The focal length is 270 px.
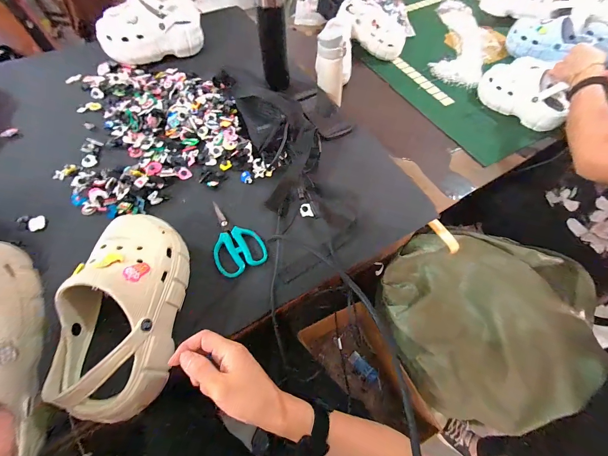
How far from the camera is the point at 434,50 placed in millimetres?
1025

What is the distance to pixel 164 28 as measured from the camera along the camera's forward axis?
2.258ft

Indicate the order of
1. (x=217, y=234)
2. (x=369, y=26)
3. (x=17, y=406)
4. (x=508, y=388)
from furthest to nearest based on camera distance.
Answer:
(x=369, y=26) > (x=508, y=388) > (x=217, y=234) > (x=17, y=406)

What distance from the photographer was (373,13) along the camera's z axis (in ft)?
2.795

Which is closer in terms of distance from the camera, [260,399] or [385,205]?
[260,399]

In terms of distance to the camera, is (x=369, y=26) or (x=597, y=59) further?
(x=369, y=26)

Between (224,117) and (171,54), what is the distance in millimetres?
326

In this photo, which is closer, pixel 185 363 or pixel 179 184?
pixel 185 363

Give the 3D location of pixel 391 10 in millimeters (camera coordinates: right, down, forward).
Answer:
(321, -798, 1007)

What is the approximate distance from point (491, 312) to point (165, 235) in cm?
74.3

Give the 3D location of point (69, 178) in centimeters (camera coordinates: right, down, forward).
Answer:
(-45.6, -9.7, 54.1)

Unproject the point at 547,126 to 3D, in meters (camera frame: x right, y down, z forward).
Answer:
(0.668, -0.278, 0.748)

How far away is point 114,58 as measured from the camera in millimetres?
701

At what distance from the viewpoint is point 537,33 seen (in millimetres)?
881

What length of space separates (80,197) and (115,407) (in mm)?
380

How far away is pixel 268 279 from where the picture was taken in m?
0.448

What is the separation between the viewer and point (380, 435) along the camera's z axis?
34.2 centimetres

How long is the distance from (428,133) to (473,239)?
1.195ft

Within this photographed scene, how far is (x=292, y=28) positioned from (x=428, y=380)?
1.224 m

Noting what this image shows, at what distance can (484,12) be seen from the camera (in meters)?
1.058

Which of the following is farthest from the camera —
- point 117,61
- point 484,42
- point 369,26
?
point 484,42

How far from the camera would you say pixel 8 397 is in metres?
0.263

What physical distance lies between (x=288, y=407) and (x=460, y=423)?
97.0 cm
